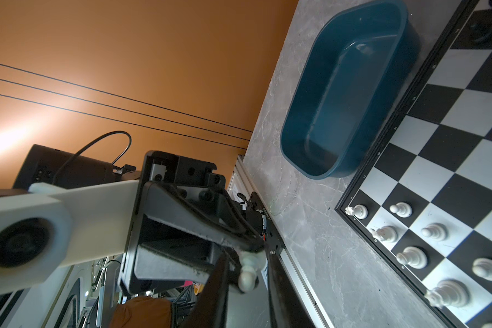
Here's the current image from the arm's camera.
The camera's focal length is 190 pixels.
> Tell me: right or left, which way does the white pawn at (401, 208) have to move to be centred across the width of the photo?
left
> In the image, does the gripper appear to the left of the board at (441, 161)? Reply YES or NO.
YES
